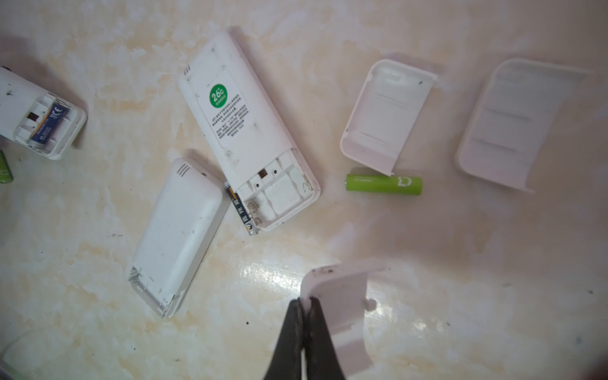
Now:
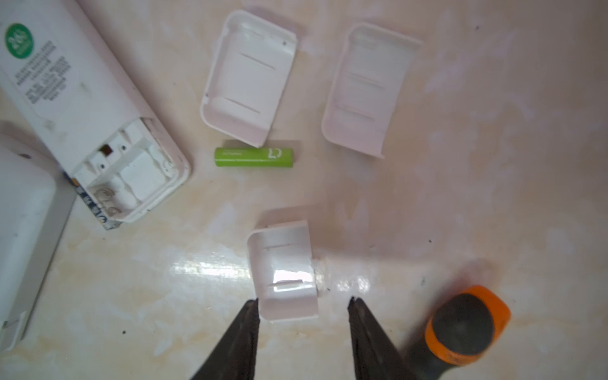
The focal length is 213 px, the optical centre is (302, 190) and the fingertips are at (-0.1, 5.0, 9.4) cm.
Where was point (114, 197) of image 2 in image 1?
[258, 209]
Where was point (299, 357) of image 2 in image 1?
out of view
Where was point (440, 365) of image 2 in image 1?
out of view
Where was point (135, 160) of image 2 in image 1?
[277, 181]
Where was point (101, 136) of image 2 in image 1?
[263, 163]
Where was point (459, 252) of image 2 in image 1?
out of view
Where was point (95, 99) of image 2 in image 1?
[262, 135]
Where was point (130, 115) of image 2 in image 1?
[285, 146]
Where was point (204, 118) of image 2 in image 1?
[342, 149]
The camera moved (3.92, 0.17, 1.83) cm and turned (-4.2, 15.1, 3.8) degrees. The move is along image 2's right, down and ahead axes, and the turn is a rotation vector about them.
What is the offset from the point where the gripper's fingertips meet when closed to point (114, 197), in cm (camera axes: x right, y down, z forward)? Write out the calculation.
Same point in image 1: (258, 209)
Lens distortion: small
Without the rotation = (258, 209) rotated by (4.2, -15.1, -3.8) degrees = (196, 199)
Disparity in x = 196 - 114 = 82 px
Pixels from centre = 196 - 302 = -106 px
Depth = (focal length · move right - pixels from centre · move ahead) / disparity = (213 · 3.92 - (-106) · 1.83) / 82 = (834.96 - (-193.98)) / 82 = 1028.94 / 82 = 12.5 cm
Right of the camera = (x - centre x) · depth / focal length = (114 - 302) · 12.5 / 213 = -11.0 cm
Down from the camera = (y - centre y) · depth / focal length = (197 - 190) · 12.5 / 213 = 0.4 cm
Offset = (right, down, depth) - fingertips = (-11.0, 0.4, 12.5) - (-0.1, 5.0, 9.4) = (-10.9, -4.6, 3.1) cm
Between the fingers? no
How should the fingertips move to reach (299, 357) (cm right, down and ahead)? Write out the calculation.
Same point in image 1: out of view, so can't triangulate
Estimated depth ≈ 14.4 cm
Right of the camera ≈ -0.2 cm
Down from the camera ≈ 10.6 cm
Offset = (right, down, depth) - fingertips = (-0.2, 10.6, 14.4) - (-0.1, 5.0, 9.4) = (-0.1, 5.6, 5.0) cm
Between the fingers? no
